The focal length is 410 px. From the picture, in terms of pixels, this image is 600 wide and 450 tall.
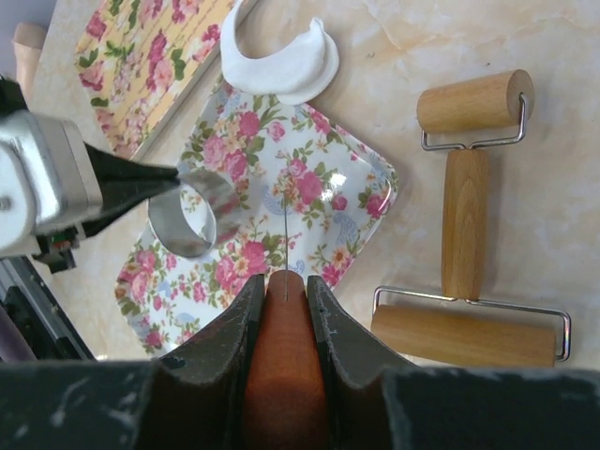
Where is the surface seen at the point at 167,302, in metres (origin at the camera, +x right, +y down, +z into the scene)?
(-0.139, 0.081, 0.423)

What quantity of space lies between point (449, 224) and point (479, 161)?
4.1 centimetres

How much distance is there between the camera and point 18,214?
0.472 feet

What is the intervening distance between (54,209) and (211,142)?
0.868 feet

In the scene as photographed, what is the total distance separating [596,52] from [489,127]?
76 millimetres

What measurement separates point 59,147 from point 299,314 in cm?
11.6

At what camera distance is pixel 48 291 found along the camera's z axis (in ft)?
1.953

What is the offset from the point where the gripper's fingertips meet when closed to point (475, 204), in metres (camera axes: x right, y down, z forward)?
(0.107, -0.033, 0.089)

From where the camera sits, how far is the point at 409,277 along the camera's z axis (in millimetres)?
286

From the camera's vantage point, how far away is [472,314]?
25.3 centimetres

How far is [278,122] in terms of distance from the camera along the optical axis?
1.164 ft

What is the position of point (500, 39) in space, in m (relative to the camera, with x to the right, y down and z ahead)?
(0.130, -0.120, 0.261)

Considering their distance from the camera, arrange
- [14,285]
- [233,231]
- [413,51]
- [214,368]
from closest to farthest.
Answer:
[214,368]
[413,51]
[233,231]
[14,285]

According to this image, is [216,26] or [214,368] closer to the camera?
[214,368]

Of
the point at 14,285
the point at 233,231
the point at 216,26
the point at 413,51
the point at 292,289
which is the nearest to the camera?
the point at 292,289

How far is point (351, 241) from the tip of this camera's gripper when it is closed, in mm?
167

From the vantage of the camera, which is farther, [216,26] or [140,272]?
[140,272]

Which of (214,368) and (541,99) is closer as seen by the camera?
(214,368)

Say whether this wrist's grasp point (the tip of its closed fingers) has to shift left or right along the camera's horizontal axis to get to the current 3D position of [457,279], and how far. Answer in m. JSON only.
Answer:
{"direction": "right", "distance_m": 0.098}

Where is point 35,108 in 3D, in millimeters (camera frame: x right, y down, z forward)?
(-414, -183, 630)

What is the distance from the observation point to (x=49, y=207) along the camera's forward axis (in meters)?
0.147

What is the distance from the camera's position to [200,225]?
1.269ft

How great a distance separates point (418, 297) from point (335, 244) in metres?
0.075

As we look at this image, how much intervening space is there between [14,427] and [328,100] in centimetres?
32.6

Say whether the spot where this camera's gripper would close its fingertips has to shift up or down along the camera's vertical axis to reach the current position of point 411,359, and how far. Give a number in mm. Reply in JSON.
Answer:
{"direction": "down", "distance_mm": 67}

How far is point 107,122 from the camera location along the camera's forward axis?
1.617 ft

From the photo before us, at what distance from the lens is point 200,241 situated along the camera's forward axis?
1.137 ft
